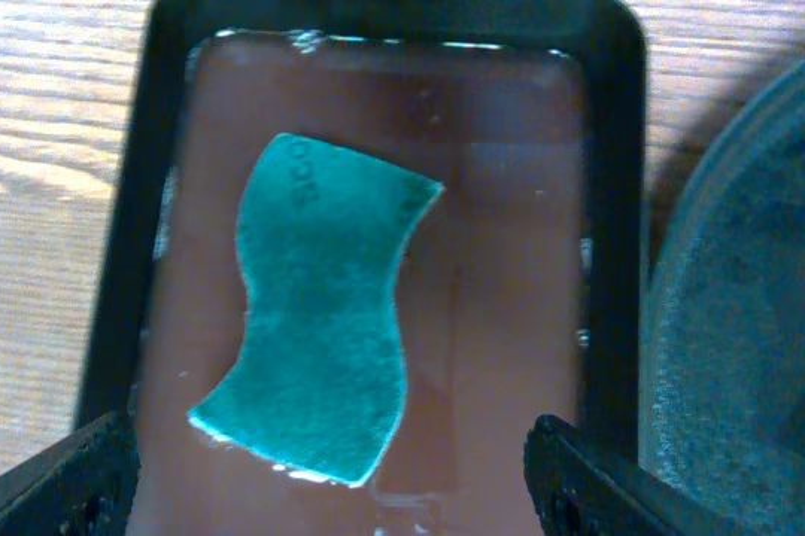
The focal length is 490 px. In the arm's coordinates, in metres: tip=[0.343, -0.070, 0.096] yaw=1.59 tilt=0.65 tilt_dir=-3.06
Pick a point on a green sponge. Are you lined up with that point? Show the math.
Green sponge: at (303, 404)
Where the gripper would land if it went straight down: (337, 406)
Error right in the picture ≈ -0.012 m
Error up in the picture ≈ 0.000 m
Picture right, in the arm's axes = (cos(yaw), sin(yaw)) = (cos(1.59), sin(1.59)) = (-0.019, 1.000)
Picture up, in the arm's axes = (-sin(yaw), cos(yaw)) = (-1.000, -0.019)
Move = error right × picture right + error up × picture up = -0.012 × (-0.019, 1.000) + 0.000 × (-1.000, -0.019) = (0.000, -0.012) m
Goal = tip + move = (0.343, -0.070) + (0.000, -0.012) = (0.343, -0.082) m
Length of the move = √(0.000² + (-0.012)²) = 0.012 m
Lined up (within 0.02 m)? 0.012 < 0.02, so yes
